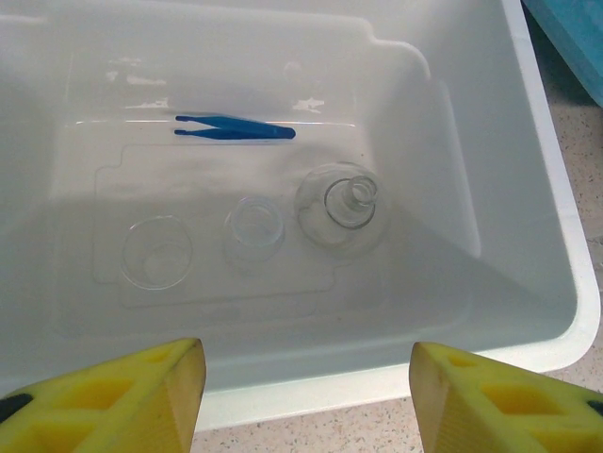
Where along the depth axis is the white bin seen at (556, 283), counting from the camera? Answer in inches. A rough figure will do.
7 inches
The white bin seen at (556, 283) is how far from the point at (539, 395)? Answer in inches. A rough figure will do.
5 inches
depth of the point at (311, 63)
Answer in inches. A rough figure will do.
11 inches
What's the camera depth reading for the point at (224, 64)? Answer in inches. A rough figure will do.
11 inches
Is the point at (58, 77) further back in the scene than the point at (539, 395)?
yes
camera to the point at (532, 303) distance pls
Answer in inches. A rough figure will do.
7 inches
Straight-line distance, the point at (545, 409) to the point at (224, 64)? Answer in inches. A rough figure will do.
11 inches
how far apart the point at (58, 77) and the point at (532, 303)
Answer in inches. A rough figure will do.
13 inches
